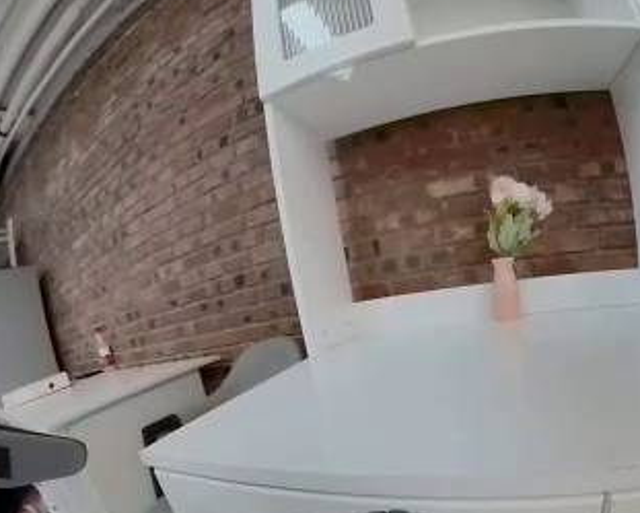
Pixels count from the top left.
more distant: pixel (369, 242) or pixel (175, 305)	pixel (175, 305)
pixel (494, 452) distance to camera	149 mm
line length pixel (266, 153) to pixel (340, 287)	530 mm
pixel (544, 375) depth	247 mm
